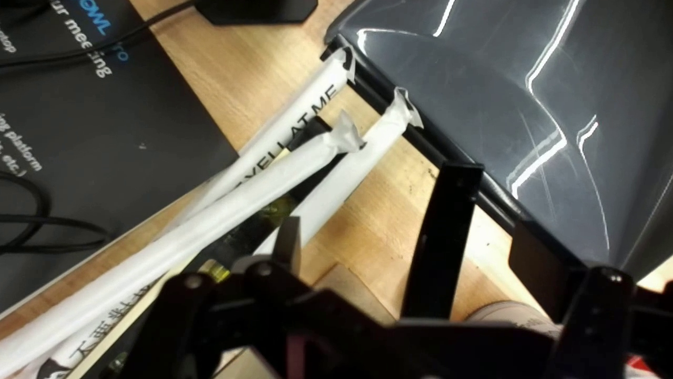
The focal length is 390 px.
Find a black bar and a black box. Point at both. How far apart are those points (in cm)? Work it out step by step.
Black bar: pixel (444, 237), depth: about 14.2 cm
Black box: pixel (148, 142), depth: about 19.2 cm
Gap across the image: about 14.0 cm
Depth gap = 19.2 - 14.2 = 5.0 cm
Total distance = sqrt(gap across the image^2 + depth gap^2) = sqrt(14.0^2 + 5.0^2) = 14.9 cm
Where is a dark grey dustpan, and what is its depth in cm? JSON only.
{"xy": [473, 85], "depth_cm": 22.0}
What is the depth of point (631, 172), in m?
0.239
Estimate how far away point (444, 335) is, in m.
0.090
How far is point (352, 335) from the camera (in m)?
0.081
